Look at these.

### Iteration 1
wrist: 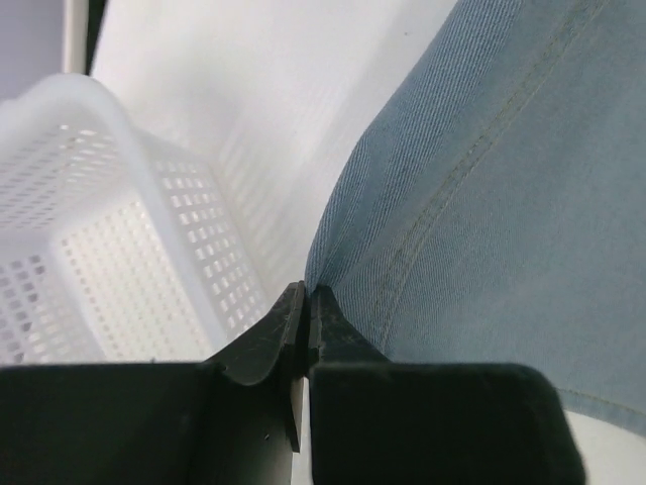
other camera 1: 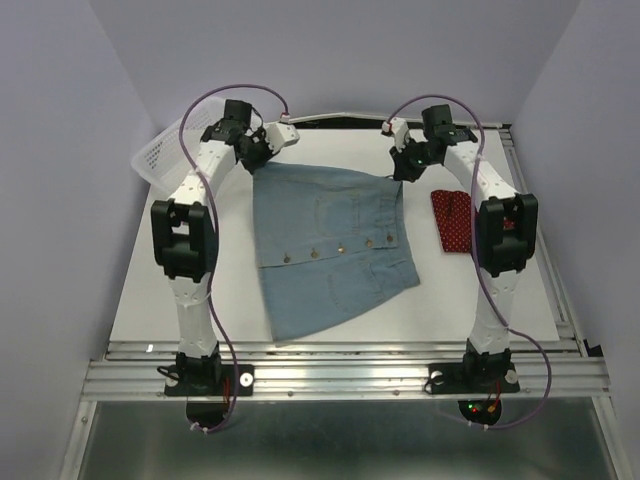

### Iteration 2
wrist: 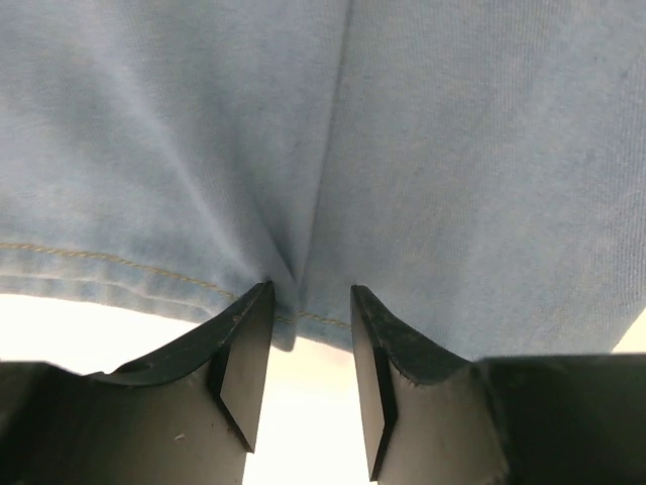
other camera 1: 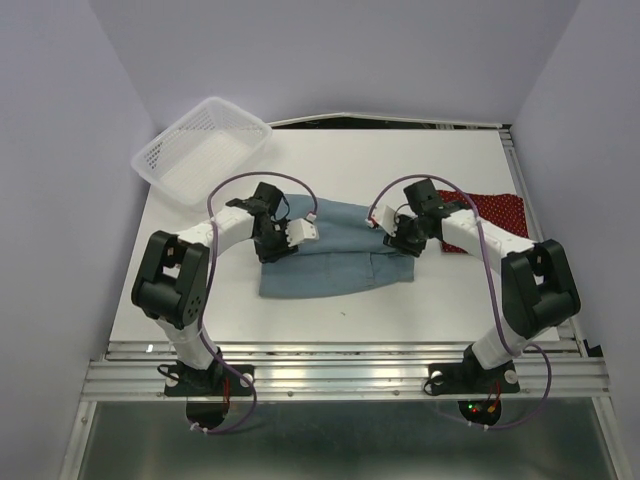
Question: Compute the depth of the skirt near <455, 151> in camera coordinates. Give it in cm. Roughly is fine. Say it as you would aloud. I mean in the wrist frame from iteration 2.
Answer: thirteen centimetres

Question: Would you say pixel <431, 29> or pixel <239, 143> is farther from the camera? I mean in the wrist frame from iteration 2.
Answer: pixel <239, 143>

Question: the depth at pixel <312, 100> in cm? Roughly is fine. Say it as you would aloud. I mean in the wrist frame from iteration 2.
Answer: twelve centimetres

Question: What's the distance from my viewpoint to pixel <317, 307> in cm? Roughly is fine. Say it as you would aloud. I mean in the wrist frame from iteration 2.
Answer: sixteen centimetres

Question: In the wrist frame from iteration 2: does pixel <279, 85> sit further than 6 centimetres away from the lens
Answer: yes

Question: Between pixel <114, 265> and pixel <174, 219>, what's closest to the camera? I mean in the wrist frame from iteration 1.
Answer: pixel <174, 219>

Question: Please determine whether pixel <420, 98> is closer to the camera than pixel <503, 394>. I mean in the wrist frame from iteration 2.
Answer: no

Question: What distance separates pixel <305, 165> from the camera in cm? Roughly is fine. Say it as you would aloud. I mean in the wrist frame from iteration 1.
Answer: twenty-six centimetres

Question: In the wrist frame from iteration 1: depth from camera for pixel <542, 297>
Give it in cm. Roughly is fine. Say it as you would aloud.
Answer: twenty-two centimetres

